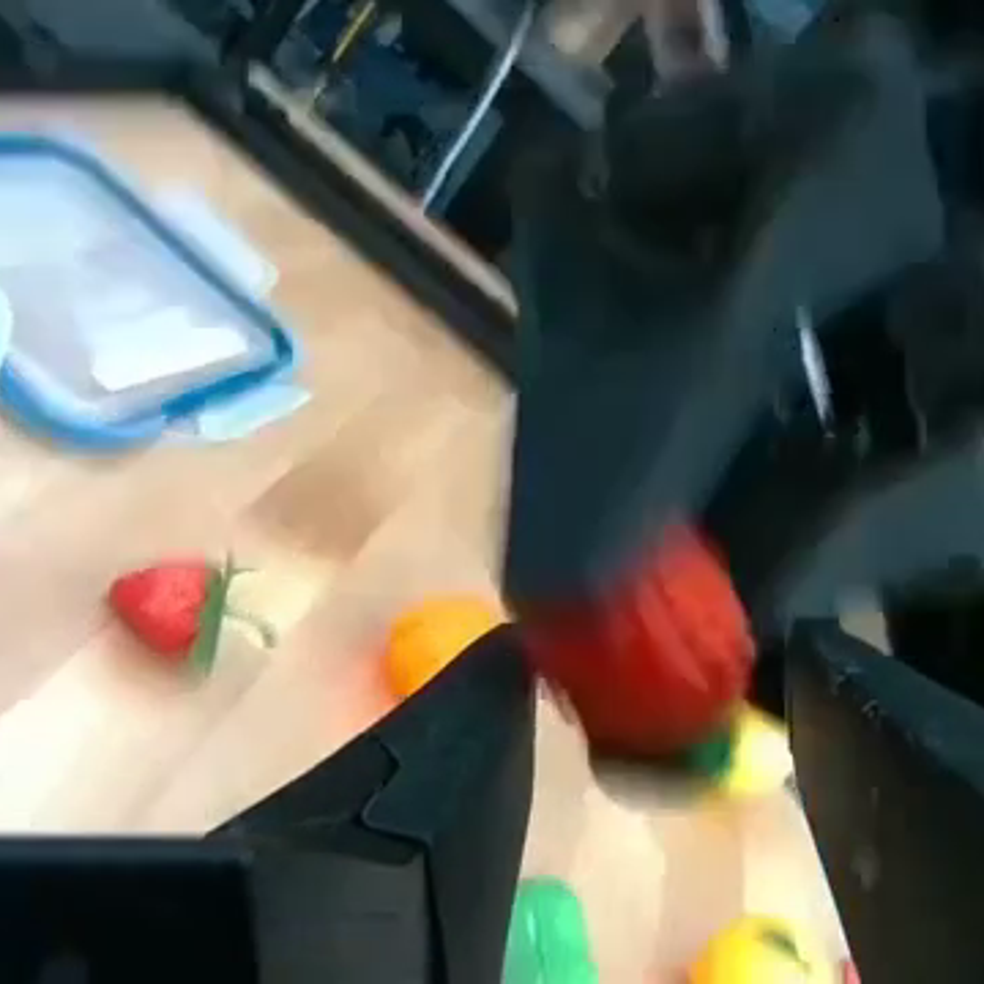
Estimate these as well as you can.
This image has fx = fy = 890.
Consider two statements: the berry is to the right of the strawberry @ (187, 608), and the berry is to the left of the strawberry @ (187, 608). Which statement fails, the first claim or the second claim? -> the second claim
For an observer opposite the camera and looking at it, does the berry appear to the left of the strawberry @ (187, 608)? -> yes
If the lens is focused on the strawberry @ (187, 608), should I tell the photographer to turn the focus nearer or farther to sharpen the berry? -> nearer
